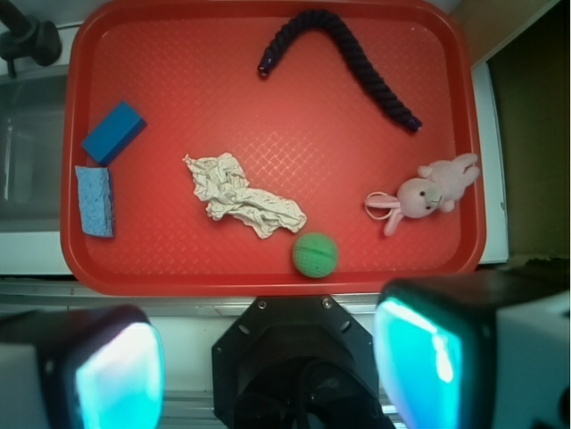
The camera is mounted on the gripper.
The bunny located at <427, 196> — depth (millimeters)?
Roughly 277 millimetres

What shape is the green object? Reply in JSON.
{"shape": "sphere"}

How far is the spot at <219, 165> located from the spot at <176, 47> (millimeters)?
Roughly 140 millimetres

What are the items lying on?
They are lying on a red plastic tray with rounded corners.

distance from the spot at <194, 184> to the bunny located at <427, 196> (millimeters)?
Roughly 228 millimetres

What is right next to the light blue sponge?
a darker blue block

